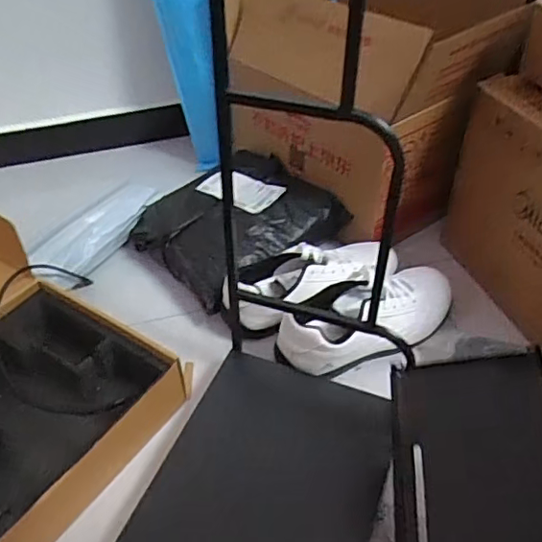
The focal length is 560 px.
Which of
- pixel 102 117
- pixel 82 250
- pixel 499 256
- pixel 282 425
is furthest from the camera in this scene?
pixel 102 117

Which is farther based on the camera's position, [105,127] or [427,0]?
[105,127]

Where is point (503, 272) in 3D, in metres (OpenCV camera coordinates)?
(0.294, 0.004, 0.748)

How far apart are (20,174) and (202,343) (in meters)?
0.614

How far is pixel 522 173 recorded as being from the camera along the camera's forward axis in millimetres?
725

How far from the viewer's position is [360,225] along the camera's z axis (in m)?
0.873

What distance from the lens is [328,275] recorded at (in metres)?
0.761

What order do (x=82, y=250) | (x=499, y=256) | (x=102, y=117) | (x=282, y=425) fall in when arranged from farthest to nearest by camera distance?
(x=102, y=117)
(x=82, y=250)
(x=499, y=256)
(x=282, y=425)

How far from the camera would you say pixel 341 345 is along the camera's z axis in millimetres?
674

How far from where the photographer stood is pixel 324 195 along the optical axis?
2.925 ft

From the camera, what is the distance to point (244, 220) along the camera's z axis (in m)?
0.846

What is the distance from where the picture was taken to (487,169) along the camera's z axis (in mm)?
764

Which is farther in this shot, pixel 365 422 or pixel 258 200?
pixel 258 200

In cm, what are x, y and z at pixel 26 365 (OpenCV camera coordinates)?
(-31.3, 12.2, 69.4)

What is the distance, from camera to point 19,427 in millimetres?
658

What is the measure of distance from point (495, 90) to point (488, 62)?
0.051 m

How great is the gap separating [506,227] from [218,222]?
1.276ft

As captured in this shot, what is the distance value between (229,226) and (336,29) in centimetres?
30.5

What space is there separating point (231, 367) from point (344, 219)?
0.327 metres

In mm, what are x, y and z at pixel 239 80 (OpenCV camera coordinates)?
(-52, -299, 900)

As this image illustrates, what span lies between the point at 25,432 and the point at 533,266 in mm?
655

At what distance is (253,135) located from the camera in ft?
3.157

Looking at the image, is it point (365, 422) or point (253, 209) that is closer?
point (365, 422)
